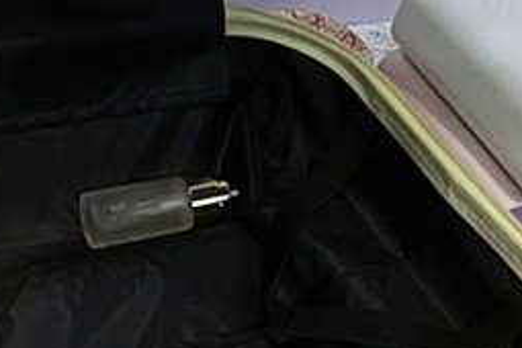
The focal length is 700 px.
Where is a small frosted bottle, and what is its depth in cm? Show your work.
Location: (150, 213)
Edge pixels: (155, 181), (164, 236)
Size in the image = sqrt((164 - 155)^2 + (236 - 181)^2) = 56 px
Real size: about 3.6 cm
Depth = focal length * real size / size in the image = 700 * 3.6 / 56 = 45.0 cm
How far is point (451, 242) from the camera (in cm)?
42.6
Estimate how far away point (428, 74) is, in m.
0.55
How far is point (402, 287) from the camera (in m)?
0.43
